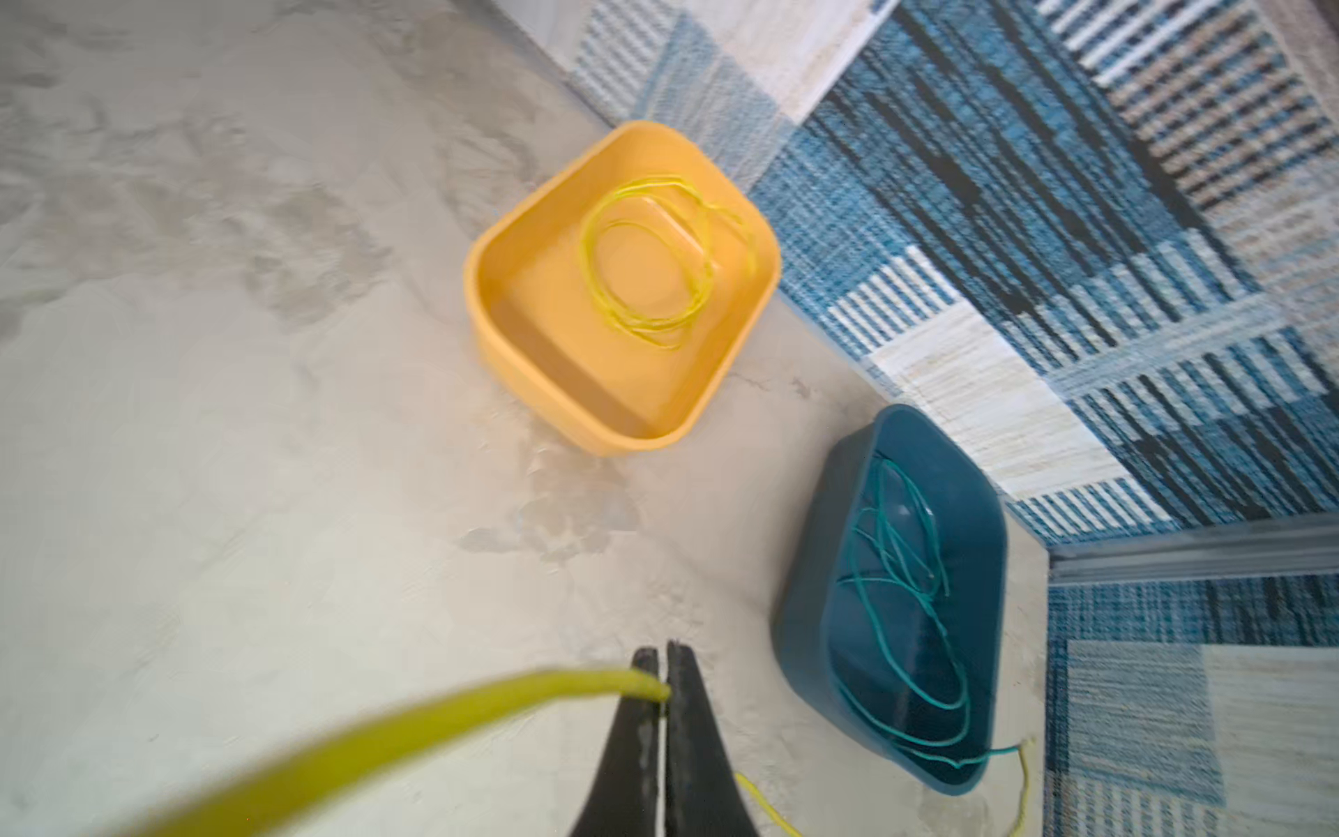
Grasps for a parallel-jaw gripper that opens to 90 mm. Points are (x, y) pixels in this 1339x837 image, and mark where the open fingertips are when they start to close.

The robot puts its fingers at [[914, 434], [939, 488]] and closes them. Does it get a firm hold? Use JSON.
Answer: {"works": false, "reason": "slips"}

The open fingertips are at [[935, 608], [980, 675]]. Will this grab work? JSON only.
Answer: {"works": true}

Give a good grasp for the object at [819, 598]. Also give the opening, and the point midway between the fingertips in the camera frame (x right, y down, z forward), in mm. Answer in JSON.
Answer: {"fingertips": [[796, 499], [855, 542]], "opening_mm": 61, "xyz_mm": [125, 77, 360]}

